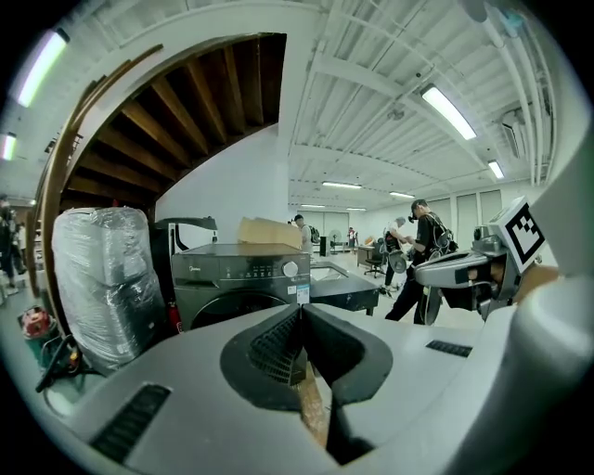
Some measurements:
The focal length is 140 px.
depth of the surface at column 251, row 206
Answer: Somewhere near 5.5ft.
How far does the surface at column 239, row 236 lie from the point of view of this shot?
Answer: Somewhere near 3.5ft.
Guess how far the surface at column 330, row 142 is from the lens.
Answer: It's 7.4ft away.
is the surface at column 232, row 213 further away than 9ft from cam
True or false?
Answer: false
